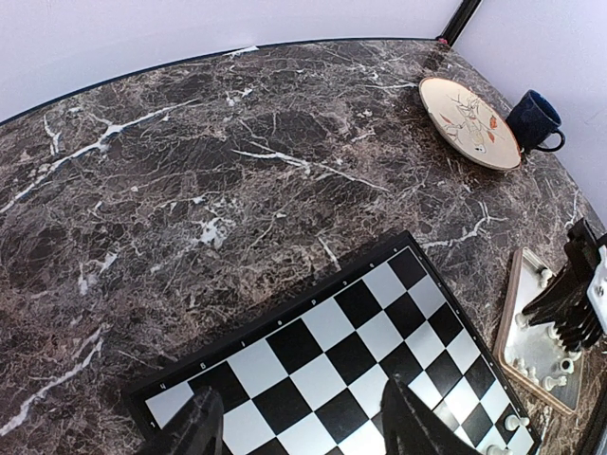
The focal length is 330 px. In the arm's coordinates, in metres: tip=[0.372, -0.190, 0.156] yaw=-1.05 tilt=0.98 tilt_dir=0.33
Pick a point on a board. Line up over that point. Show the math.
Board: pixel (300, 376)
Going straight down, the gripper lands at: (253, 402)
Offset right in the picture ≈ 0.032 m
Offset up in the picture ≈ 0.020 m
Picture right, in the arm's axes = (cos(yaw), sin(yaw)) = (cos(-1.05), sin(-1.05)) = (0.498, -0.867)
Picture up, in the arm's axes = (-sin(yaw), cos(yaw)) = (0.867, 0.498)
Move = offset right × picture right + offset up × picture up = 0.032 × (0.498, -0.867) + 0.020 × (0.867, 0.498) = (0.033, -0.018) m
Goal = tip + move = (0.372, -0.190) + (0.033, -0.018) = (0.405, -0.208) m
Length of the move = √(0.033² + (-0.018)²) = 0.038 m
Lined up before moving (within 0.02 m)? 0.038 ≥ 0.02, so no
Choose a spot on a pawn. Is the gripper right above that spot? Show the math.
Pawn: pixel (513, 422)
Going straight down, the gripper lands at: (253, 402)
Offset right in the picture ≈ 0.238 m
Offset up in the picture ≈ -0.045 m
Picture right, in the arm's axes = (cos(yaw), sin(yaw)) = (cos(-1.05), sin(-1.05)) = (0.498, -0.867)
Picture up, in the arm's axes = (-sin(yaw), cos(yaw)) = (0.867, 0.498)
Move = offset right × picture right + offset up × picture up = 0.238 × (0.498, -0.867) + (-0.045) × (0.867, 0.498) = (0.080, -0.229) m
Goal = tip + move = (0.372, -0.190) + (0.080, -0.229) = (0.452, -0.419) m
Length of the move = √(0.080² + (-0.229)²) = 0.243 m
Lined up (within 0.02 m)? 0.243 ≥ 0.02, so no
